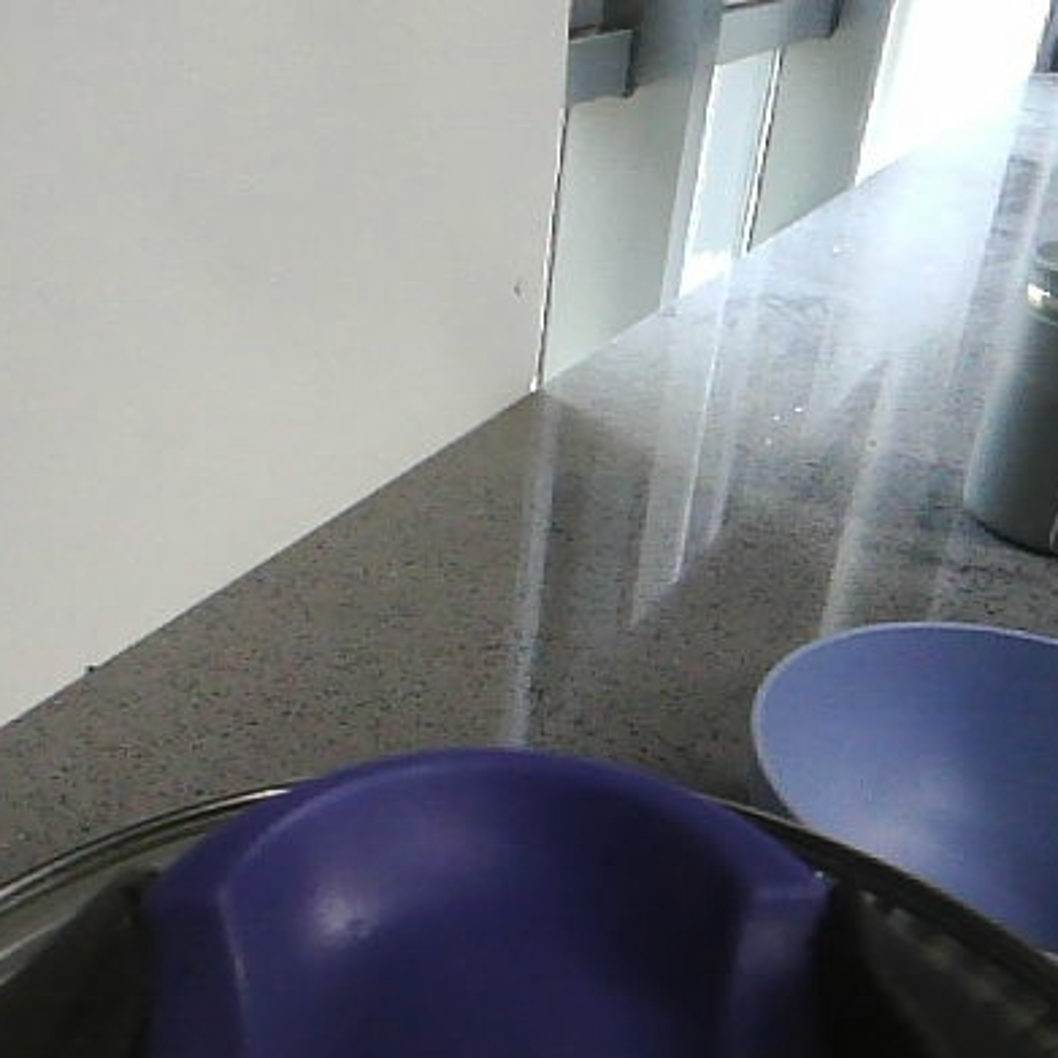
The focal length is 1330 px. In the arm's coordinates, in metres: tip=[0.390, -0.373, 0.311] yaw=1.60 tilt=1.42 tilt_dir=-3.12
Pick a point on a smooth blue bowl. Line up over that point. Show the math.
Smooth blue bowl: pixel (477, 1040)
Going straight down, the gripper lands at: (483, 974)
Gap right in the image ≈ -0.001 m
Gap up in the image ≈ -0.007 m
Image right, in the arm's axes = (cos(yaw), sin(yaw)) = (cos(1.60), sin(1.60)) = (-0.029, 1.000)
Image up, in the arm's axes = (-sin(yaw), cos(yaw)) = (-1.000, -0.029)
Move = gap right × image right + gap up × image up = -0.001 × (-0.029, 1.000) + (-0.007) × (-1.000, -0.029) = (0.007, -0.001) m
Target = tip + move = (0.390, -0.373) + (0.007, -0.001) = (0.397, -0.374) m
Length of the move = √(0.007² + (-0.001)²) = 0.007 m
Lined up before moving (within 0.02 m)? 0.007 < 0.02, so yes
